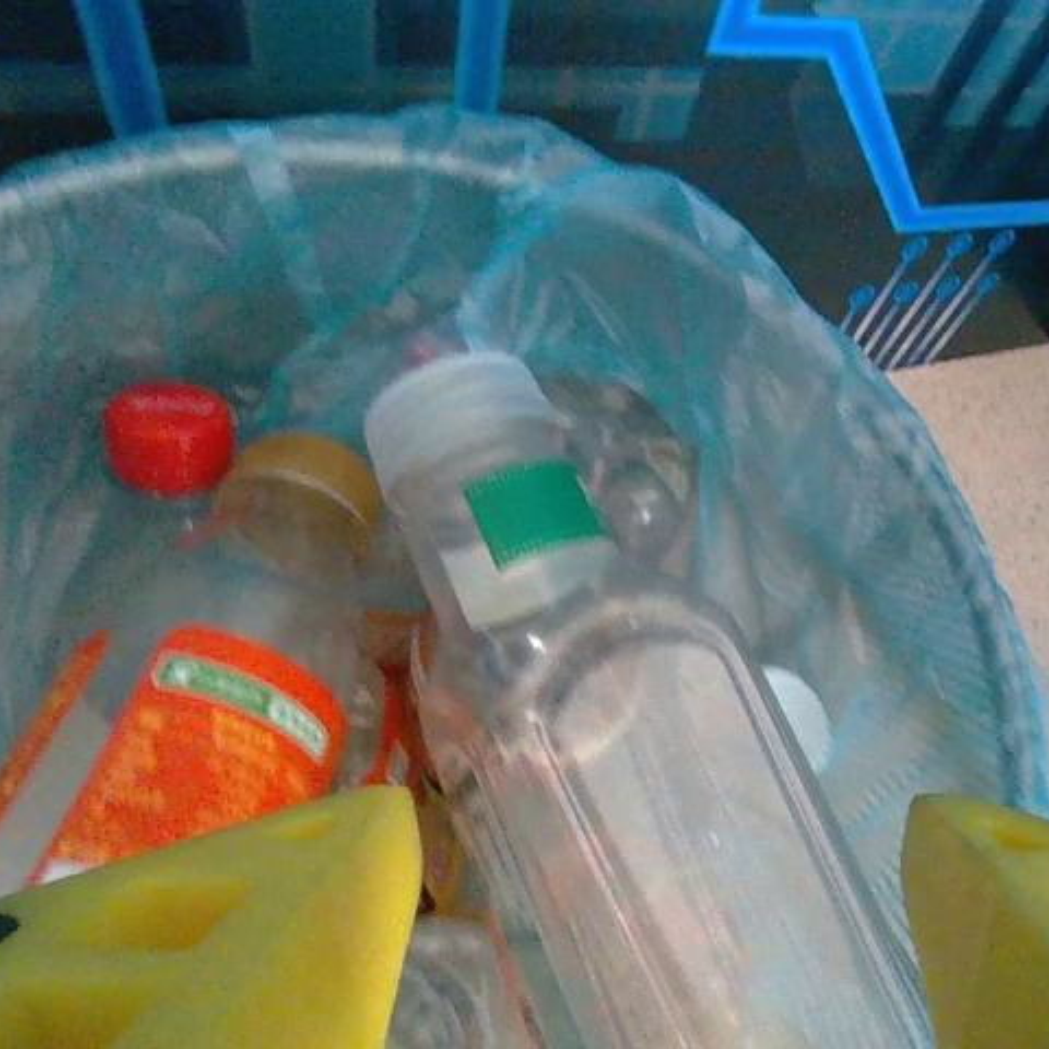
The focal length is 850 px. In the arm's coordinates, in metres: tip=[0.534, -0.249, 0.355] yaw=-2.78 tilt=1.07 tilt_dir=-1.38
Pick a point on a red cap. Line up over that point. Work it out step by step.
Red cap: at (169, 431)
Going straight down, the gripper lands at: (511, 945)
Error right in the image ≈ -0.099 m
Error up in the image ≈ 0.113 m
Image right, in the arm's axes = (cos(yaw), sin(yaw)) = (cos(-2.78), sin(-2.78)) = (-0.935, -0.354)
Image up, in the arm's axes = (-sin(yaw), cos(yaw)) = (0.354, -0.935)
Move = error right × image right + error up × image up = -0.099 × (-0.935, -0.354) + 0.113 × (0.354, -0.935) = (0.133, -0.071) m
Goal = tip + move = (0.534, -0.249) + (0.133, -0.071) = (0.667, -0.320) m
Distance to move = √(0.133² + (-0.071)²) = 0.151 m
Already lined up (within 0.02 m)? 0.151 ≥ 0.02, so no
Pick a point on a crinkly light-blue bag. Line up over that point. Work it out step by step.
Crinkly light-blue bag: at (265, 263)
Going straight down, the gripper lands at: (511, 945)
Error right in the image ≈ -0.082 m
Error up in the image ≈ 0.150 m
Image right, in the arm's axes = (cos(yaw), sin(yaw)) = (cos(-2.78), sin(-2.78)) = (-0.935, -0.354)
Image up, in the arm's axes = (-sin(yaw), cos(yaw)) = (0.354, -0.935)
Move = error right × image right + error up × image up = -0.082 × (-0.935, -0.354) + 0.150 × (0.354, -0.935) = (0.130, -0.111) m
Goal = tip + move = (0.534, -0.249) + (0.130, -0.111) = (0.664, -0.360) m
Distance to move = √(0.130² + (-0.111)²) = 0.171 m
Already lined up (within 0.02 m)? 0.171 ≥ 0.02, so no
